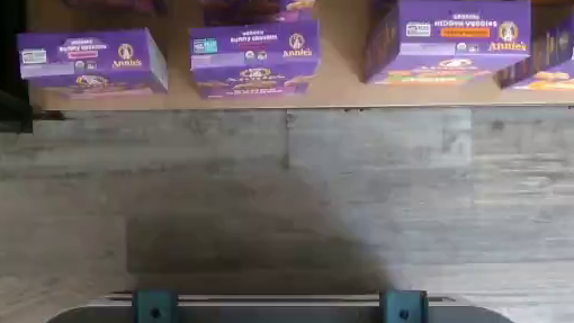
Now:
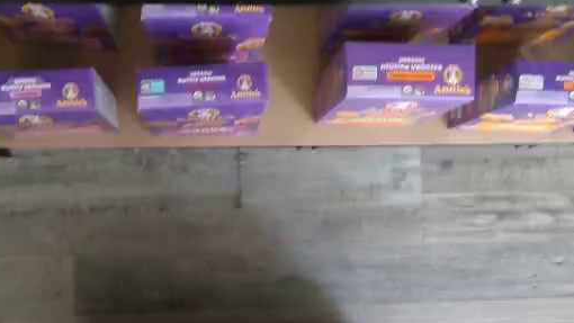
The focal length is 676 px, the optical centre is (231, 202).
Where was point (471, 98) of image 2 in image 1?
[526, 55]
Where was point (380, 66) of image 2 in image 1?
[434, 23]
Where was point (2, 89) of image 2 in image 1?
[60, 50]
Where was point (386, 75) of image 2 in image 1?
[440, 32]
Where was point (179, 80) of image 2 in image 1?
[232, 40]
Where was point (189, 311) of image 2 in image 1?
[237, 270]
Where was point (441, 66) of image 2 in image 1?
[496, 23]
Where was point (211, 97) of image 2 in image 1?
[263, 56]
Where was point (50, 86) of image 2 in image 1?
[106, 46]
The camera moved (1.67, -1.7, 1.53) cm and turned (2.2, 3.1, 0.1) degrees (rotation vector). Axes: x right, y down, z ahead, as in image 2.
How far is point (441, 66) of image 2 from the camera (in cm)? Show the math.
In image 1: (496, 23)
Lens distortion: small
Without the rotation = (496, 23) rotated by (-2.2, -3.1, -0.1) degrees = (452, 53)
Parallax in y = 53 - 66 = -13 px
Pixels from centre = 53 - 202 = -149 px
Depth = (focal length · move down - pixels from centre · move ahead) / parallax = (676 · (-1.7) - (-149) · 1.53) / (-13) = (-1149.2 - (-227.97)) / (-13) = -921.23 / (-13) = 70.9 cm
